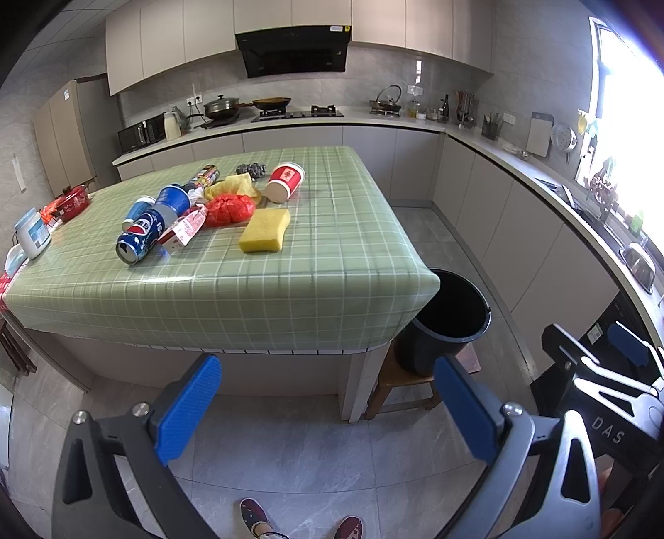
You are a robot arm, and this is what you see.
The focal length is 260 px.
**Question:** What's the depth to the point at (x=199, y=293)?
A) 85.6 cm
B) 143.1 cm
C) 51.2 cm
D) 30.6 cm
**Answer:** D) 30.6 cm

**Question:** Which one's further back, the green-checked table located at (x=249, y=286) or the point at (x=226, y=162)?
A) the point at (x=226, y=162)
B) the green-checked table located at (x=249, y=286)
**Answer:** A) the point at (x=226, y=162)

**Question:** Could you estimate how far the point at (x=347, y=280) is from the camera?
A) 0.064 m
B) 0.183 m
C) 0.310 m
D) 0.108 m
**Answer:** C) 0.310 m

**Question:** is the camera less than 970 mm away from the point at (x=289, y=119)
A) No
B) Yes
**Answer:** A) No

